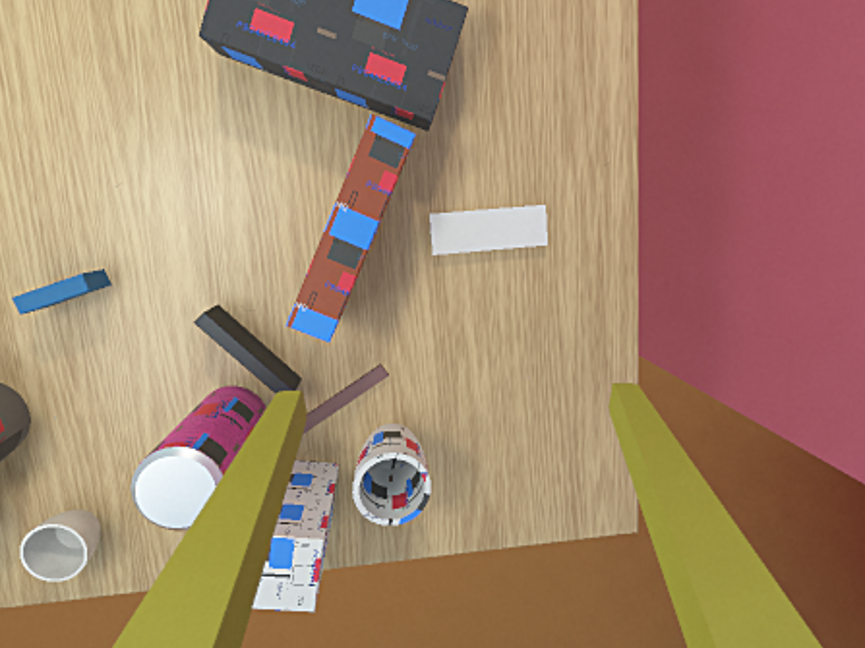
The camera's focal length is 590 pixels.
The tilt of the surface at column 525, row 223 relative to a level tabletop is 0°.
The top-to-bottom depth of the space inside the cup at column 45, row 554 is 32 millimeters.
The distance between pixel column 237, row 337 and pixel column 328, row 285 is 101 millimeters.
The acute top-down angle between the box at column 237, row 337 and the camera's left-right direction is 45°.
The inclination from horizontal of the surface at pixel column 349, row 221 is 0°.
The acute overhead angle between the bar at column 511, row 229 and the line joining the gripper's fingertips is 3°.
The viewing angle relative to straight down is 11°.
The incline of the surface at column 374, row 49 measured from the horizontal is 0°.
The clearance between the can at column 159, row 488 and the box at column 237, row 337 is 22 millimeters.
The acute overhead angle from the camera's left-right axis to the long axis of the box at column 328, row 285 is 67°.
